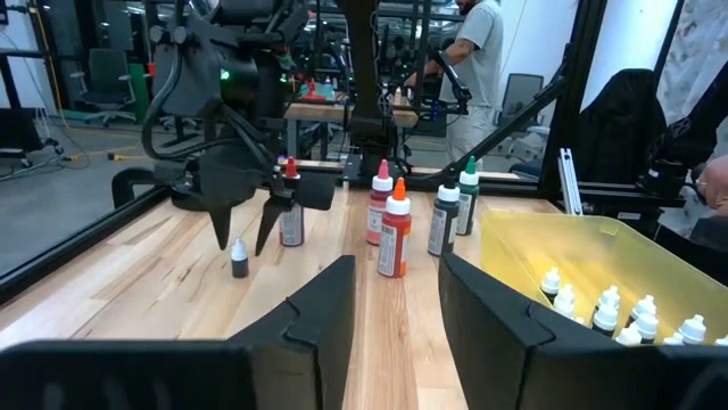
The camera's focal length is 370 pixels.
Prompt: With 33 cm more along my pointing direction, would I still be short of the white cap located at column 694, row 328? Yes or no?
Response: No

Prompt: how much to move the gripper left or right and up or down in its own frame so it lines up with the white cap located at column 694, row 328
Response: 25.3 cm right; 13.5 cm down

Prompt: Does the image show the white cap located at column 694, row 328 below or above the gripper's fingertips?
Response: Below

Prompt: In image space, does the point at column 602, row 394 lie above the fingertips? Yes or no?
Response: No

